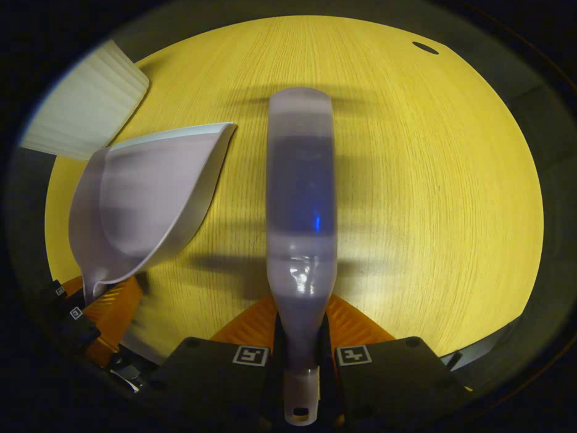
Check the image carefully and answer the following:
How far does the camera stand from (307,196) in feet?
0.34

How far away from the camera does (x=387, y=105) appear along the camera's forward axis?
14.1 centimetres

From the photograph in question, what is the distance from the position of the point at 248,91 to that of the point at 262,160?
9.4 centimetres

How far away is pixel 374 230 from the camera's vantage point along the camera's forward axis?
13.5cm

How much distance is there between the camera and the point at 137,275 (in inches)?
5.93

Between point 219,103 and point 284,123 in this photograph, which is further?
point 219,103

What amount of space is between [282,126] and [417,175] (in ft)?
0.37

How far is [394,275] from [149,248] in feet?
0.69

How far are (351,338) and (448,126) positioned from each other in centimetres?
22.7

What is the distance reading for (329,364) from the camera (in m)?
0.06

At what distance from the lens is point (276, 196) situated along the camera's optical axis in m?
0.11

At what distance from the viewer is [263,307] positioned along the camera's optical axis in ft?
0.38

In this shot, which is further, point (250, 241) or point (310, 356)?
point (250, 241)

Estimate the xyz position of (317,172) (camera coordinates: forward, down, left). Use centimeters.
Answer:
(10.5, -2.8, -1.6)

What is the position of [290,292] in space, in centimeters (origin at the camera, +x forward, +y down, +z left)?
(9.8, 4.6, -0.1)

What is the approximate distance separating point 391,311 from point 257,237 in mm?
128

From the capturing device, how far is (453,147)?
0.430 feet

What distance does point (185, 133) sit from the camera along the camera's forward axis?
15.5 cm

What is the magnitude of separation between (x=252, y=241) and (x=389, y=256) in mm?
104

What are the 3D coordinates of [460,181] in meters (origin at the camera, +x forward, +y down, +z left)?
(0.128, -0.038, -0.158)

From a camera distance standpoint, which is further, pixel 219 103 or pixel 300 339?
pixel 219 103
